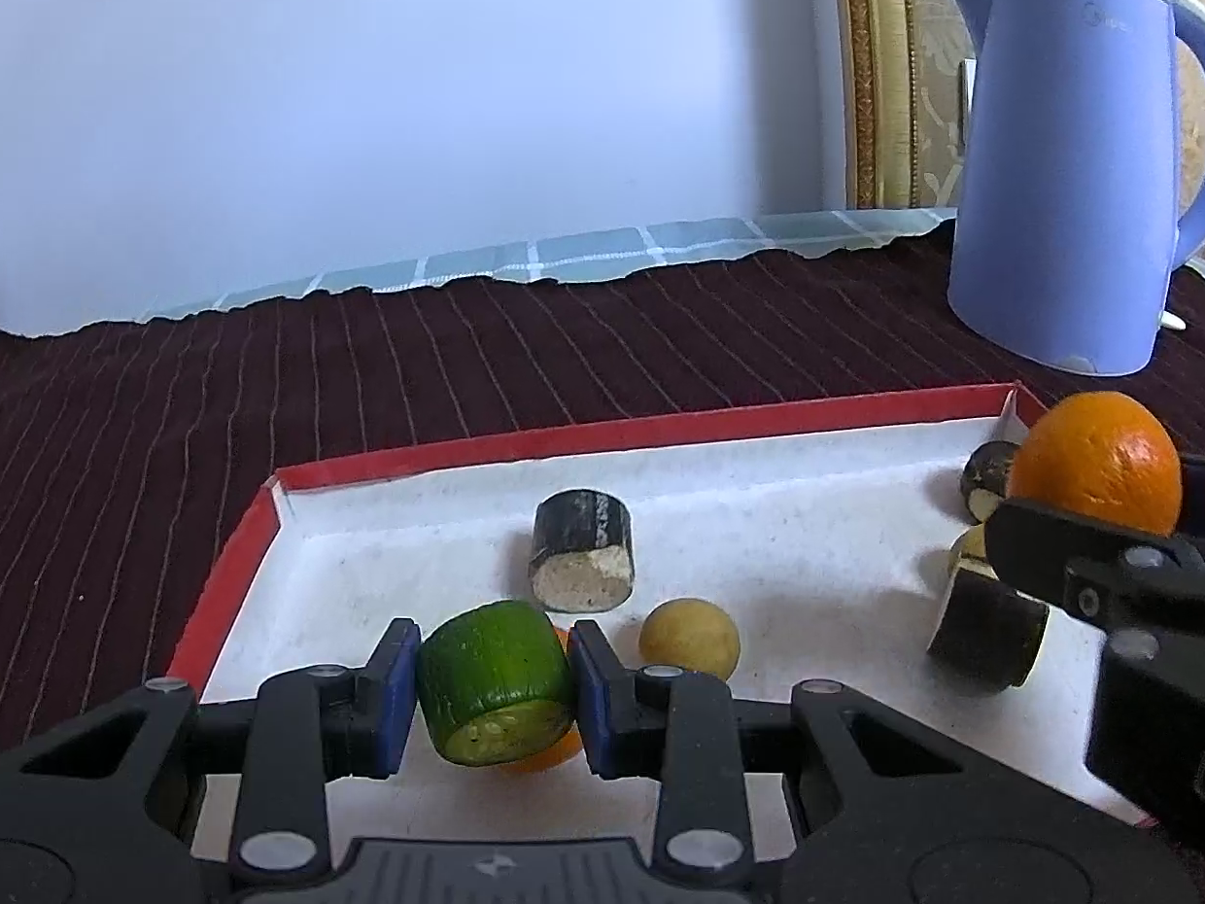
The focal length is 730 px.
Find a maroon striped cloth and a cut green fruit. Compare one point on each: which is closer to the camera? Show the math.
Maroon striped cloth: at (33, 568), depth ≈ 30.8 cm
Cut green fruit: at (492, 673), depth ≈ 12.7 cm
Compare the depths: 12.7 < 30.8
Answer: cut green fruit
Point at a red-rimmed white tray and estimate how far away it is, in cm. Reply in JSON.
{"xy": [816, 519], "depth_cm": 25.6}
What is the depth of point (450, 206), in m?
0.81
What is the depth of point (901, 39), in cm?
52.7
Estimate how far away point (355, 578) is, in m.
0.27
